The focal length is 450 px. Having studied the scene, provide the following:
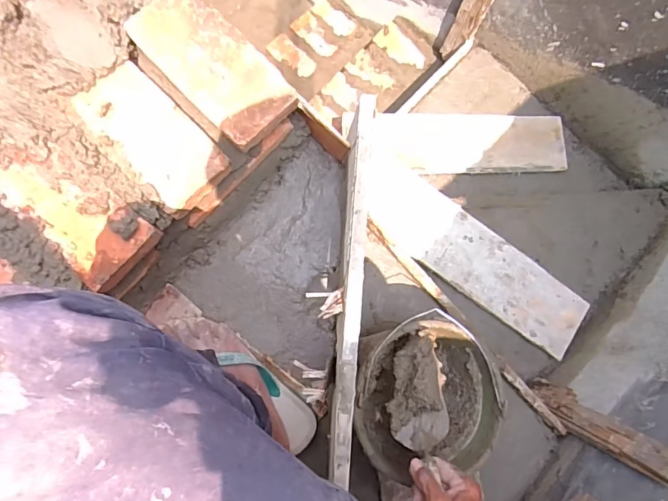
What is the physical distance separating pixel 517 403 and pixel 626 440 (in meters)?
0.194

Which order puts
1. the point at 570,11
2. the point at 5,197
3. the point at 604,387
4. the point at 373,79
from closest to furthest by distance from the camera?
the point at 5,197 < the point at 604,387 < the point at 570,11 < the point at 373,79

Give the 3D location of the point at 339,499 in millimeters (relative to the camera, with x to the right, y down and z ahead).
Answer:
(5, 193, 350)

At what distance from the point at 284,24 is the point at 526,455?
1694mm

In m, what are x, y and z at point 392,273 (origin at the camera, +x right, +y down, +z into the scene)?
(0.117, 0.045, 0.896)

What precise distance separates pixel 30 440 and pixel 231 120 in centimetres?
41.3

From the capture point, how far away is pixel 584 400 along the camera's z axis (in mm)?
927

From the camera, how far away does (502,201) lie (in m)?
1.194

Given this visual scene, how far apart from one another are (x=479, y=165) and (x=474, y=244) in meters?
0.299

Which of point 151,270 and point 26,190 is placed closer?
point 26,190

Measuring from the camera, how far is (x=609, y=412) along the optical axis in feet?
2.793

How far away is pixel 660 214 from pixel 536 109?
0.450 metres

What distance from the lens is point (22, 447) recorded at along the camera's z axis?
0.194 m

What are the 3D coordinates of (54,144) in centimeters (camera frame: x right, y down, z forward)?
(-31.0, -11.8, 51.5)

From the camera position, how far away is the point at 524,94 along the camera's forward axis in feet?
4.424

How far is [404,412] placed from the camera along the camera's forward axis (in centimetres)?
64.3

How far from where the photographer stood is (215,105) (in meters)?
0.535

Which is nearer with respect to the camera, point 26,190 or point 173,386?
point 173,386

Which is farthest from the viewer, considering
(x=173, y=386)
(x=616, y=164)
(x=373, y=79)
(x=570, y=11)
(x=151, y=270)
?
(x=373, y=79)

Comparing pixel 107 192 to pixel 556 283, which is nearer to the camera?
pixel 107 192

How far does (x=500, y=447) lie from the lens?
887 millimetres

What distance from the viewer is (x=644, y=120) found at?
1.149 metres

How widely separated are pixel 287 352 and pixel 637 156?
1.166 metres
